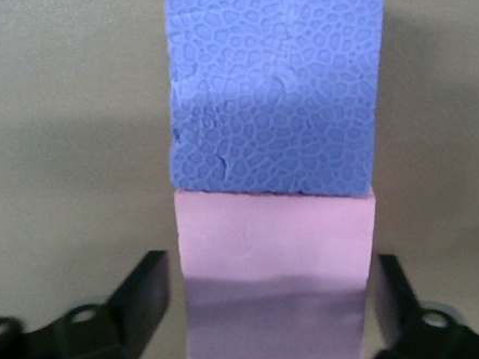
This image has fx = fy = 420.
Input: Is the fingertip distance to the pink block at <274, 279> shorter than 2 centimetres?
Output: No.
